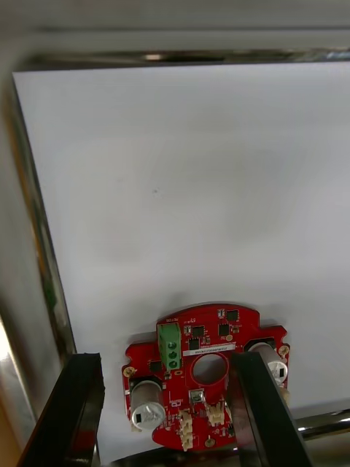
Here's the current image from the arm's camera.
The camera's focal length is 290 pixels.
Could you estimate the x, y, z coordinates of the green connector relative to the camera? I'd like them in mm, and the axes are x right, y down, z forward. 1, 53, 134
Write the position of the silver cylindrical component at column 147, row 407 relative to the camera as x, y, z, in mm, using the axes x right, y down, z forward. -10, 85, 134
